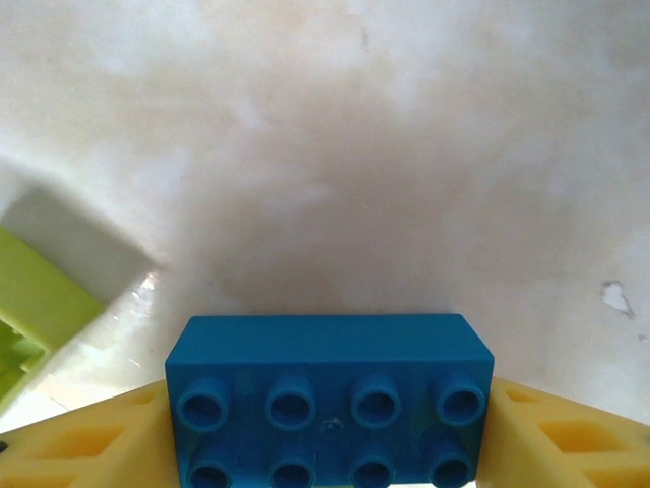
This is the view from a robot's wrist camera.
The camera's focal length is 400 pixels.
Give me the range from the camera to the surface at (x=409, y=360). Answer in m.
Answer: Estimated at 0.075 meters.
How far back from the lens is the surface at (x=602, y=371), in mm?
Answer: Around 102 millimeters.
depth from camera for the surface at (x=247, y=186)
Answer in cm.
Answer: Around 8.8 centimeters.
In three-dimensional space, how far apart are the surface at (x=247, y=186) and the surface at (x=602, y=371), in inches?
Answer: approx 4.0 inches
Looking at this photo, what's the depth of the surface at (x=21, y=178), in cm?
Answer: Somewhere near 8.6 centimeters.
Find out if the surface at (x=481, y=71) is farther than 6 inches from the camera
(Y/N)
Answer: N
